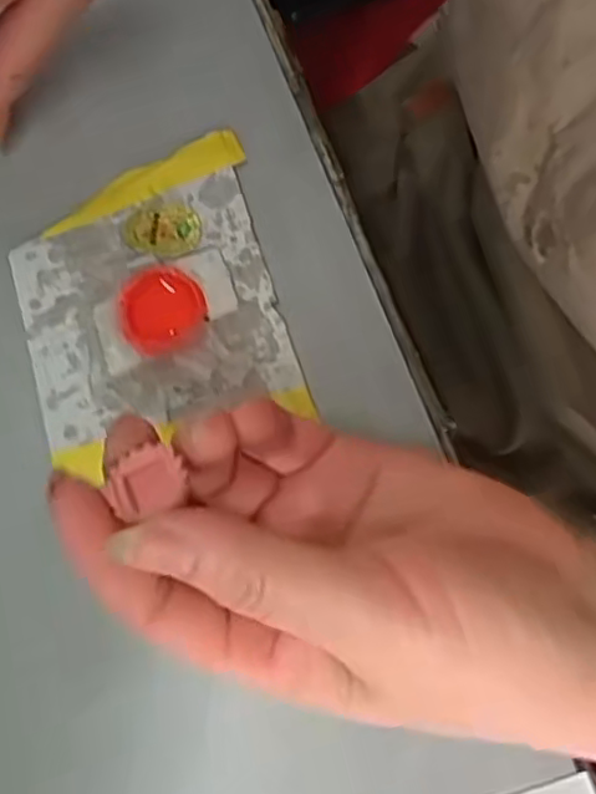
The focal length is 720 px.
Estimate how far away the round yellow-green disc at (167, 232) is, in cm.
26.2
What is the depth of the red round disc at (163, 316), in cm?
25.1
